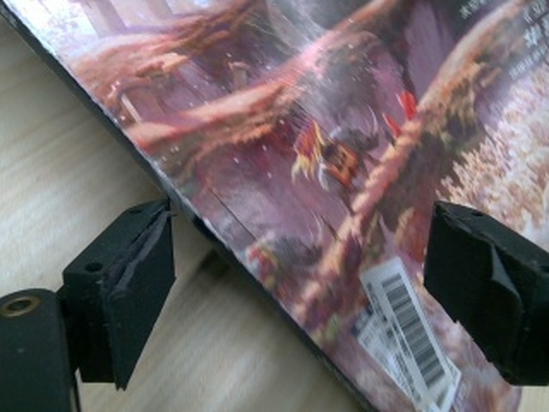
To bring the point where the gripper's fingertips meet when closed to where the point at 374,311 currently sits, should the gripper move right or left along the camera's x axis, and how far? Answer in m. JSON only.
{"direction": "right", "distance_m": 0.023}

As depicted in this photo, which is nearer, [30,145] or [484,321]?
[484,321]

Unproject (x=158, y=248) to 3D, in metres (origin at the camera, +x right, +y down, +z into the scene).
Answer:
(-0.025, 0.009, 0.081)

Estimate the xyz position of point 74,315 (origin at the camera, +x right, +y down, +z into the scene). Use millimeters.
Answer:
(-34, 19, 63)

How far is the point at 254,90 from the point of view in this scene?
115 millimetres

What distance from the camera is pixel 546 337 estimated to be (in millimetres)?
66

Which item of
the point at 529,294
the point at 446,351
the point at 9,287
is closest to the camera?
the point at 529,294

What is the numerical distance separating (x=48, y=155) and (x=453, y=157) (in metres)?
0.149

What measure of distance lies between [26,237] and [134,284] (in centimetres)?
5.9

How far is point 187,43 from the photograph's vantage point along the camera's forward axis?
0.109 meters

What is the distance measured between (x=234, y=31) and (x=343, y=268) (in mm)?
82

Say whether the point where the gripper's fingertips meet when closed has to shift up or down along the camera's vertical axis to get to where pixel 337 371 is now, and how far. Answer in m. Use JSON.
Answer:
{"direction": "down", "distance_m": 0.040}

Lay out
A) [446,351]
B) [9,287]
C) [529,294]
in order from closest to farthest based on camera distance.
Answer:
[529,294] → [9,287] → [446,351]

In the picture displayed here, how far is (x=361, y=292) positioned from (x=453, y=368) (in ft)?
0.136

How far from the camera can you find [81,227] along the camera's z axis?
0.371 ft

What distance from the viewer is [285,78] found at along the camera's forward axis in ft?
0.395

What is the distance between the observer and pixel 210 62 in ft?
0.364

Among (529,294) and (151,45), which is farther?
(151,45)

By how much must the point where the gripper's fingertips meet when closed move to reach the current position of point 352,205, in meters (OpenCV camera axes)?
(0.018, -0.008, 0.009)

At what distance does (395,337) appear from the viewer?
0.385ft

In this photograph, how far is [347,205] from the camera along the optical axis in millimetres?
121

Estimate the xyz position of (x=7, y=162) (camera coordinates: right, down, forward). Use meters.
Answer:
(-0.085, -0.014, 0.117)

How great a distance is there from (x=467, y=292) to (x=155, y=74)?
96 mm

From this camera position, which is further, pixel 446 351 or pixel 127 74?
pixel 446 351

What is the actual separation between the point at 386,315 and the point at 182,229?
7.1 cm

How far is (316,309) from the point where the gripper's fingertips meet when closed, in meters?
0.024

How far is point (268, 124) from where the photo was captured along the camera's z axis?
0.114 metres
